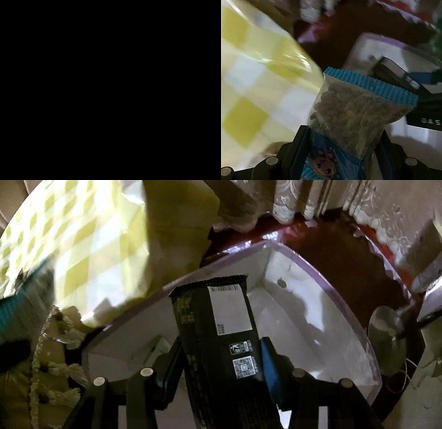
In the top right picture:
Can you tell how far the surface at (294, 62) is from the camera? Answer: 23.6 cm
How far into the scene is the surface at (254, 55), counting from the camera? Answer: 23.4 cm
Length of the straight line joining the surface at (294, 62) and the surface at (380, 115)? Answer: 16.9 cm
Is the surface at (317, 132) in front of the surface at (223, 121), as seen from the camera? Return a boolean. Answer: true
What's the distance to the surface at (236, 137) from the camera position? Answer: 18.3 cm
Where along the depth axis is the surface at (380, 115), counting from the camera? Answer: 10.1 cm
